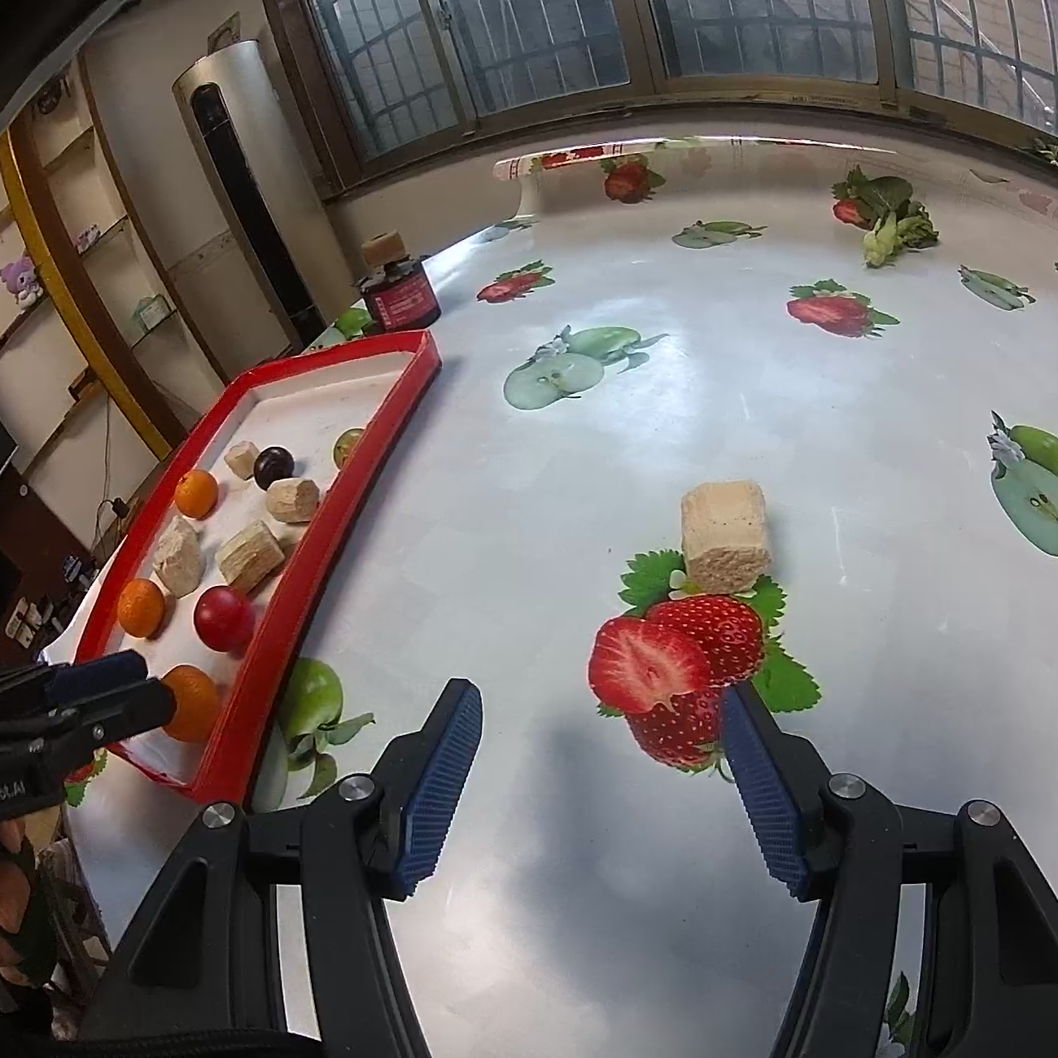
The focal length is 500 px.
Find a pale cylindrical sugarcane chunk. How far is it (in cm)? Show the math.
Position in the image: (722, 516)
Edge pixels: (718, 482), (731, 593)
Size in pixels = sqrt((731 - 718)^2 + (593 - 482)^2) = 112 px
Physical size ≈ 3.7 cm
Depth = focal length * physical size / size in pixels = 500 * 3.7 / 112 = 16.5 cm
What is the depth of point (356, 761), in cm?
15.6
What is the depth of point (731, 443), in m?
0.212
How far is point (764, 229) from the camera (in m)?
0.387
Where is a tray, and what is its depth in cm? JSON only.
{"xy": [301, 402], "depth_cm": 32.3}
